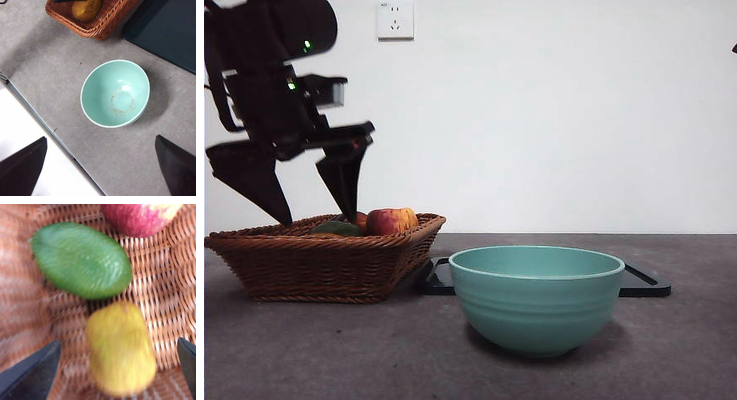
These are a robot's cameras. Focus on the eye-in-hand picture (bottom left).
I'm curious how wide the green oval fruit at [82, 261] is. Reply in plain English.
=> The green oval fruit at [82, 261] is approximately 53 millimetres in width.
I'd like the real length of the green oval fruit at [82, 261], please. Reply in plain English.
=> Lengthwise, the green oval fruit at [82, 261] comes in at around 89 millimetres.
Estimate the true distance between the red-yellow apple at [140, 211] and the green oval fruit at [82, 261]. Reply in plain English.
=> The actual distance between the red-yellow apple at [140, 211] and the green oval fruit at [82, 261] is close to 57 millimetres.
